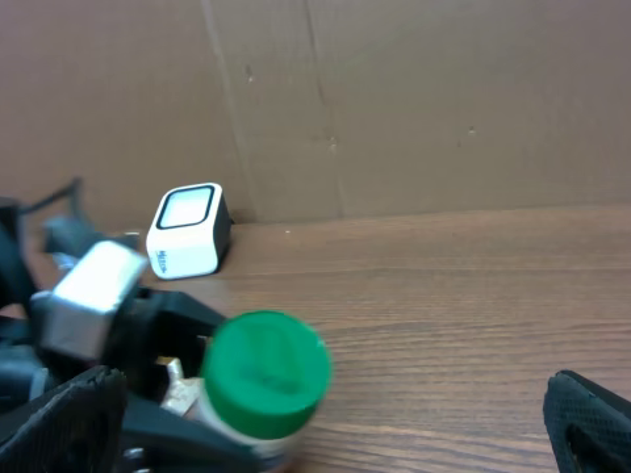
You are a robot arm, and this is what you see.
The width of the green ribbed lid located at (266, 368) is 2.5 in.
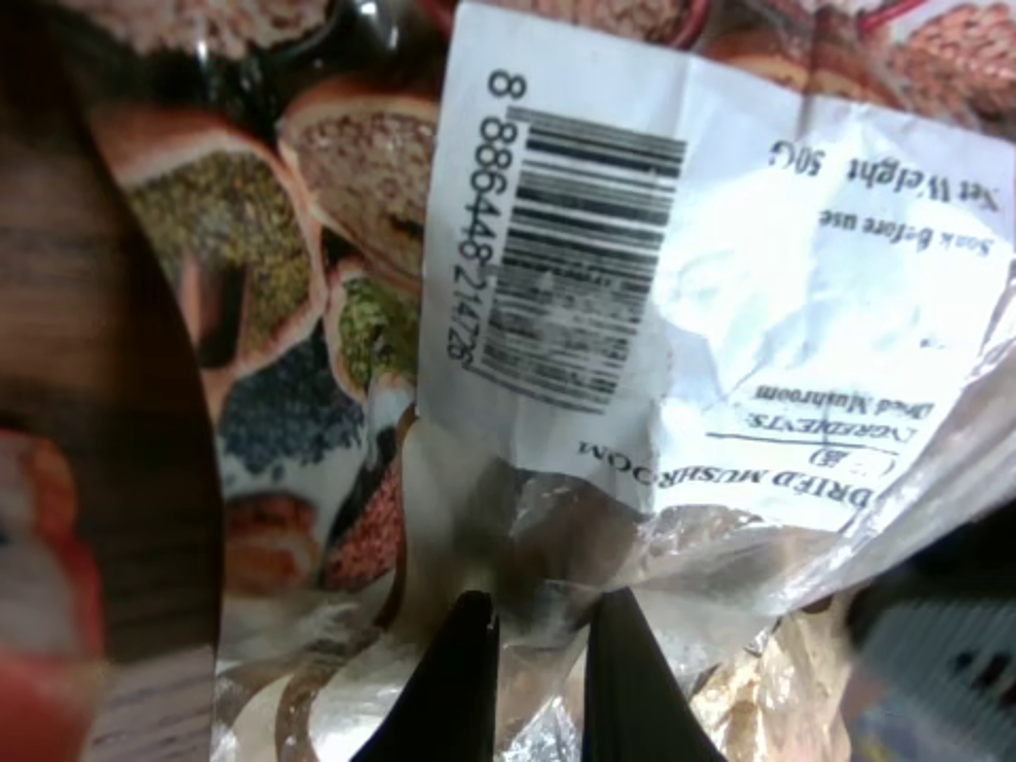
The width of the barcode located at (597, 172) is 0.6 in.
